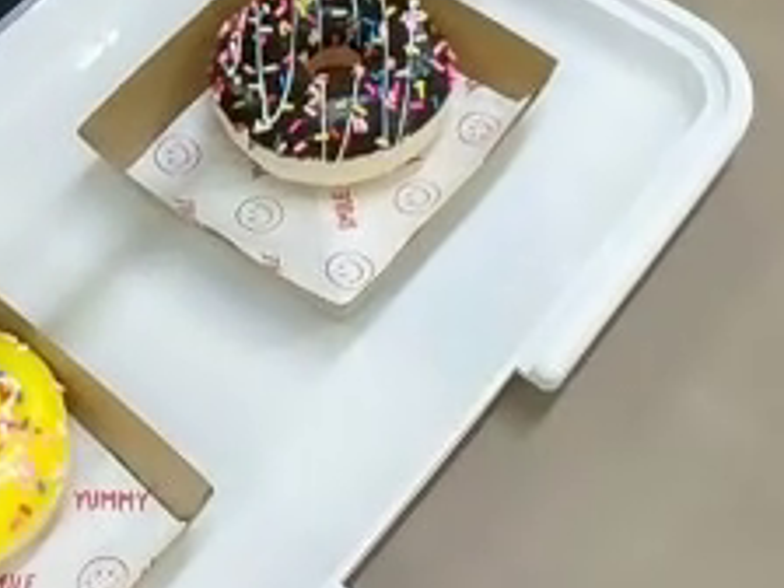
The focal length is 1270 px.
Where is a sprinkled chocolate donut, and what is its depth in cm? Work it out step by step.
Location: (334, 71)
Endpoints: (239, 145), (426, 16)
Size in the image = √((426 − 239)² + (145 − 16)²) = 227 px
True size ≈ 9.0 cm
Depth = focal length × true size / size in the image = 1270 × 9.0 / 227 = 50.4 cm
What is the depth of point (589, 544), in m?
0.427
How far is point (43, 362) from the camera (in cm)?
43.3
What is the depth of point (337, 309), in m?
0.452
